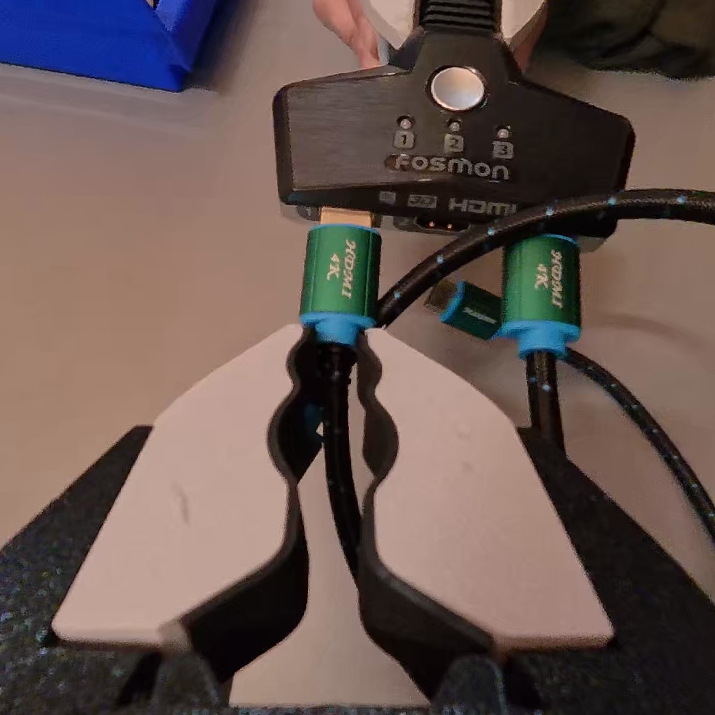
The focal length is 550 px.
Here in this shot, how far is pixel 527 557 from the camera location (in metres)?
0.072

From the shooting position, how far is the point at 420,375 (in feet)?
0.352

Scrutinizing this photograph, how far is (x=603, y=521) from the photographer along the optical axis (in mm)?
77

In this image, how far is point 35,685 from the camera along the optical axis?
55mm

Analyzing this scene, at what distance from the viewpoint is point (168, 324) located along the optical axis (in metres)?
0.291

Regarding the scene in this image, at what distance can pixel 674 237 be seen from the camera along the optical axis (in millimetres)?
290

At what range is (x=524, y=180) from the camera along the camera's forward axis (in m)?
0.147

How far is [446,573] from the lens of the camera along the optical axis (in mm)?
69

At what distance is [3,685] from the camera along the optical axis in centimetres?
5.5
